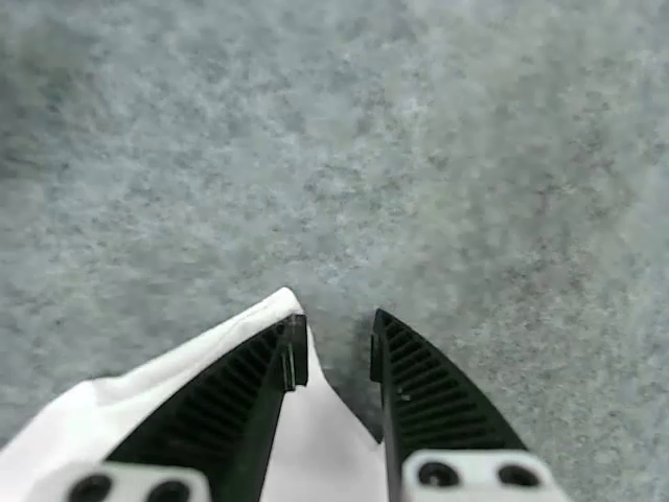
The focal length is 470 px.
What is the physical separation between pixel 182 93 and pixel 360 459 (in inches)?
4.20

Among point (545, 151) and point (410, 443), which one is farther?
point (545, 151)

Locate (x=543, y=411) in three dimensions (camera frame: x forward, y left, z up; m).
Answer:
(0.146, -0.067, -0.050)

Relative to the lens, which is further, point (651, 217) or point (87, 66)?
point (651, 217)

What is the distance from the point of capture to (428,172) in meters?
0.117

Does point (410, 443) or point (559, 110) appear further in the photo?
point (559, 110)

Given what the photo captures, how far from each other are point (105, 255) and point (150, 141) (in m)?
0.028

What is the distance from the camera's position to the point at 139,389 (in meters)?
0.120

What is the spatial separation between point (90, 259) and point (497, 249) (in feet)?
0.331

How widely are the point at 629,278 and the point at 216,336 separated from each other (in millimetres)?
116

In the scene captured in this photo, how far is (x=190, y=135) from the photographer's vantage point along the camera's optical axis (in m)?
0.106

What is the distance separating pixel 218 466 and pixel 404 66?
9.0cm

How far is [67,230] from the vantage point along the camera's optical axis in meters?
0.107

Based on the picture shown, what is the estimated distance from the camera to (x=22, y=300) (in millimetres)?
110

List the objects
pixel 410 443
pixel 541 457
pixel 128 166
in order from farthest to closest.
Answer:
1. pixel 541 457
2. pixel 128 166
3. pixel 410 443

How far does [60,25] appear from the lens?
96 mm

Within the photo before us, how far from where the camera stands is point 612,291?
0.137 meters

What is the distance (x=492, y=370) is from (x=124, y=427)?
3.96 inches

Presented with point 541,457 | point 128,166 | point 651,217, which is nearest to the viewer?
point 128,166

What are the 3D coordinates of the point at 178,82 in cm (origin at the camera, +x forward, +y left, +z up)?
(10.2, 3.1, 3.5)

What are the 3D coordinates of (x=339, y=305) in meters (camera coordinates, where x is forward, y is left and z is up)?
(0.123, -0.004, -0.015)

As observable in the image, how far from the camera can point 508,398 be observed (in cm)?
14.2

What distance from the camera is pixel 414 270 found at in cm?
12.4
